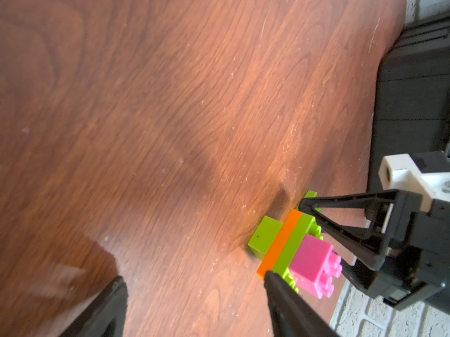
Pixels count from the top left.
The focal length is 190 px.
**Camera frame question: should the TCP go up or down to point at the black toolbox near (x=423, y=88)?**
up

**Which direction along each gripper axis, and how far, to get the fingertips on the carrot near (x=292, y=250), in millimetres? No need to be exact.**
right 77 mm / down 35 mm / forward 49 mm

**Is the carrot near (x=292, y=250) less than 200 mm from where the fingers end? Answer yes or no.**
yes

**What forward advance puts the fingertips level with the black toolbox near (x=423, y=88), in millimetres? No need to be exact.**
254 mm

